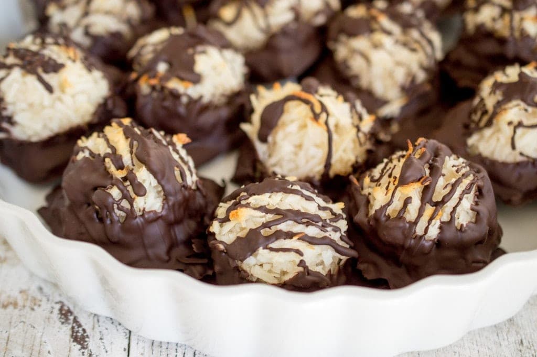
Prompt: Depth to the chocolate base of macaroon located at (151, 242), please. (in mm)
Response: 230 mm.

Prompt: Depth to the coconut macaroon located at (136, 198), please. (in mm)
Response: 226 mm.

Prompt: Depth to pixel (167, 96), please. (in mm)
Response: 265 mm.

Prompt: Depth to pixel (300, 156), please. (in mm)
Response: 250 mm.

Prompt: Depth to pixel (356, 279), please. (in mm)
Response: 228 mm.

